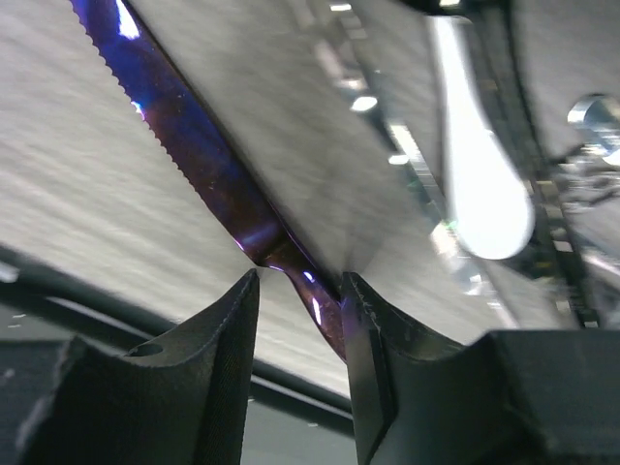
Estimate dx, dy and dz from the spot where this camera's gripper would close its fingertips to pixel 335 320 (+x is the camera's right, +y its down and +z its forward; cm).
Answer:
(1.4, 1.8, 1.1)

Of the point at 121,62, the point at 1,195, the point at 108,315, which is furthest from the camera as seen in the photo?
the point at 108,315

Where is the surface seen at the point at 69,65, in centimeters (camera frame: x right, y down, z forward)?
(-7.3, -5.1, 11.4)

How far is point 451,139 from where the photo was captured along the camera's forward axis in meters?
0.119

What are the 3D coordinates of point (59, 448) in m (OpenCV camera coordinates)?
(-0.022, 0.019, 0.033)

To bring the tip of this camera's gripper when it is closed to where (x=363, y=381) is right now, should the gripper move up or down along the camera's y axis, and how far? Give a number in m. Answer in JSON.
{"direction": "down", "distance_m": 0.017}

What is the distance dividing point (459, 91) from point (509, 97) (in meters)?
0.018

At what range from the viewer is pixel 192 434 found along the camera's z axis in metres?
0.063

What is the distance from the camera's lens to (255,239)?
142mm

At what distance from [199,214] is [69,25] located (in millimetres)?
68

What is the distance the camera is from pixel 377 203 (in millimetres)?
137

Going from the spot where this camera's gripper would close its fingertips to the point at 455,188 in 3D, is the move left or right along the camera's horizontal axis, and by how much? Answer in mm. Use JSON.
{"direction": "right", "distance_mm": 50}

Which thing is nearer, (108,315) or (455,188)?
(455,188)

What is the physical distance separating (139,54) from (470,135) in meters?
0.102

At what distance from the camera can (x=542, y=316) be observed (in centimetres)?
16.3

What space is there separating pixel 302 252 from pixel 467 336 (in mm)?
85

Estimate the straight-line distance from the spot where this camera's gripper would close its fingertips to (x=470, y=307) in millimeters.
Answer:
73

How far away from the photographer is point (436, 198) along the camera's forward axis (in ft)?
0.445

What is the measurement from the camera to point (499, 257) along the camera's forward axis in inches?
5.07

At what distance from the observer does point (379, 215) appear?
139 mm

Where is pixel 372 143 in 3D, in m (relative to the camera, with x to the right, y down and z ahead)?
(0.020, -0.030, 0.126)

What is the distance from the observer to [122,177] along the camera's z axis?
0.430 ft

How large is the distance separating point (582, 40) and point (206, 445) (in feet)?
0.478

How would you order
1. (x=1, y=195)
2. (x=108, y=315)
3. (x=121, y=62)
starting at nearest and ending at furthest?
(x=121, y=62), (x=1, y=195), (x=108, y=315)

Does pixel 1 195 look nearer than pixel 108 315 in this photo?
Yes

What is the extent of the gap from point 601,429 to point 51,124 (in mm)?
151
